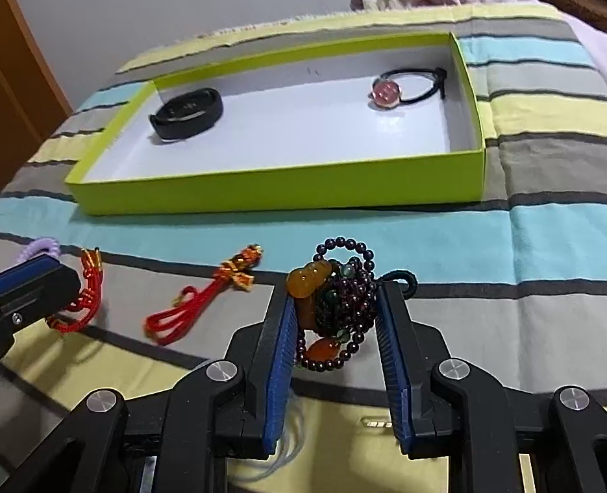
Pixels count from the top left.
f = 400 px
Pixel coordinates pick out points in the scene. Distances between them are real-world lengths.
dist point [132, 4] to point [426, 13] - 114.5 centimetres
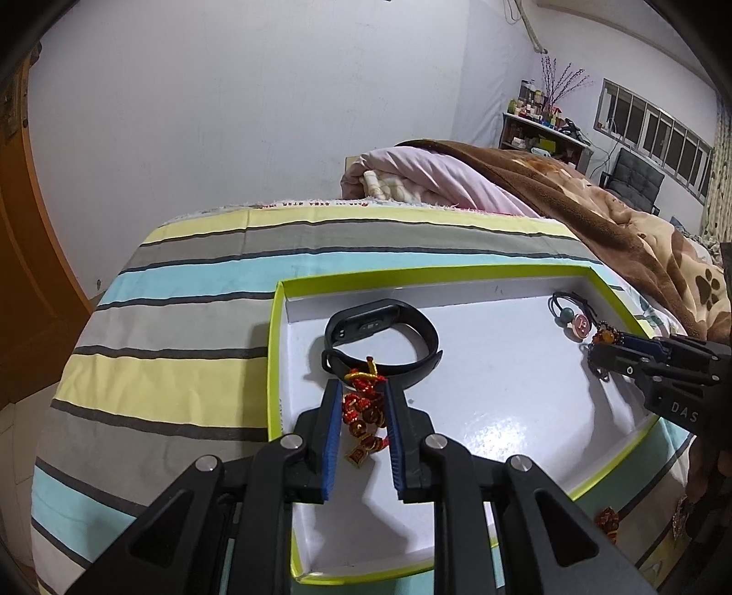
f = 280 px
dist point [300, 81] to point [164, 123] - 54.8 centimetres
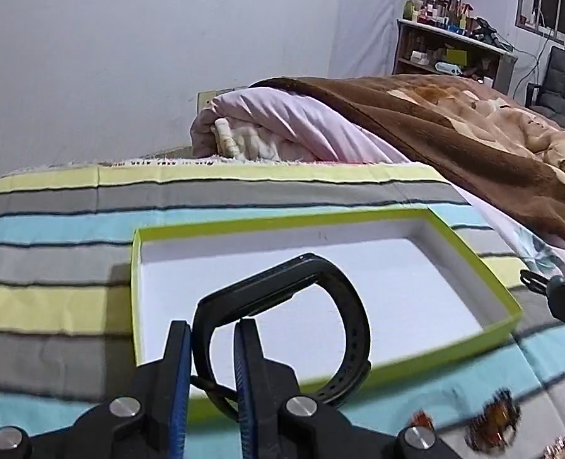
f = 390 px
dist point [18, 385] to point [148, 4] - 127.0 centimetres
